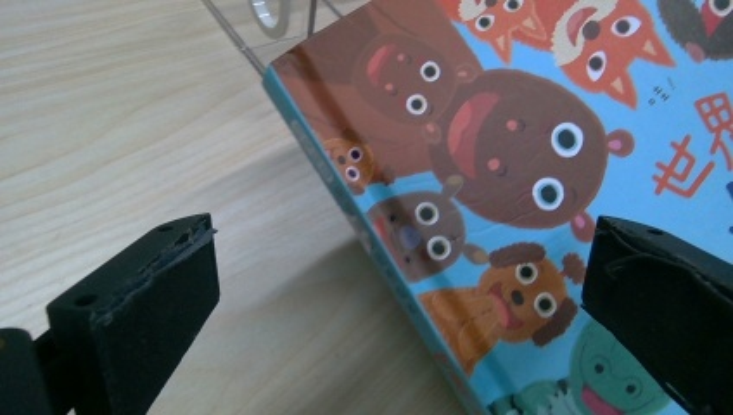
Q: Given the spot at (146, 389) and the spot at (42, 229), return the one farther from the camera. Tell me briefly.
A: Probably the spot at (42, 229).
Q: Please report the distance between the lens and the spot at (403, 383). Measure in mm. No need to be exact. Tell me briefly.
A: That's 145 mm.
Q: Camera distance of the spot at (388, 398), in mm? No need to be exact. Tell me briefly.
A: It's about 140 mm away.
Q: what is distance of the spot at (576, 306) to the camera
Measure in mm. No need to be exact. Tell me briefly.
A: 89 mm, roughly.
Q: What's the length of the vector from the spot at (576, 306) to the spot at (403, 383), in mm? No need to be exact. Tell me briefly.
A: I'd say 80 mm.
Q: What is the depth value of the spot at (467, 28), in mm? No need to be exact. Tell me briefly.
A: Close to 110 mm.
